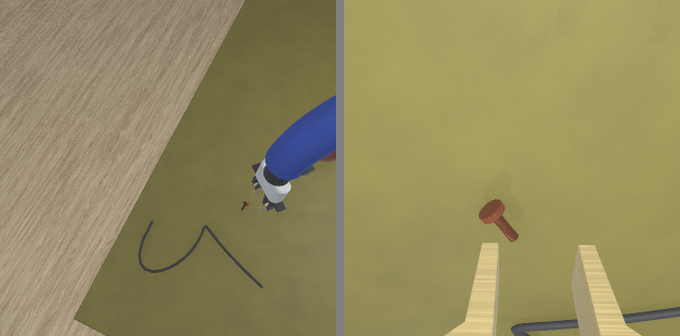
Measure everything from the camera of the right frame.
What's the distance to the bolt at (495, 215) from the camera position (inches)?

6.0

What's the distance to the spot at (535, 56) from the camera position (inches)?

5.1

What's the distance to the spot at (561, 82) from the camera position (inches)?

5.3

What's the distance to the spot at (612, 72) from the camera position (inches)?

5.2

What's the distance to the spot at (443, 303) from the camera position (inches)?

8.4

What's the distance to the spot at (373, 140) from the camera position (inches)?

5.9

